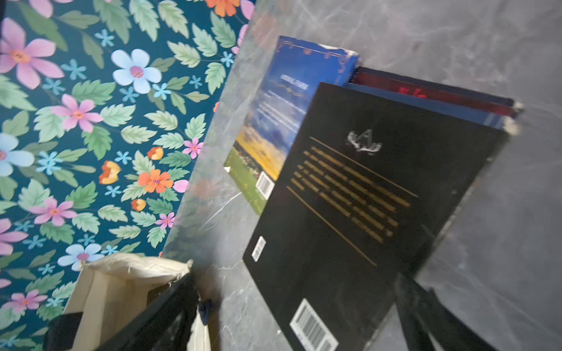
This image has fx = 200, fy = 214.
Question: In pixel coordinates with the origin at the top-left and y increasing downward, which has the larger y value: the blue book @ <307, 63> or the dark book @ <385, 162>?
Answer: the dark book

Question: If this image is rotated 90 degrees clockwise, would the dark book @ <385, 162> end up below or above the gripper?
Answer: below

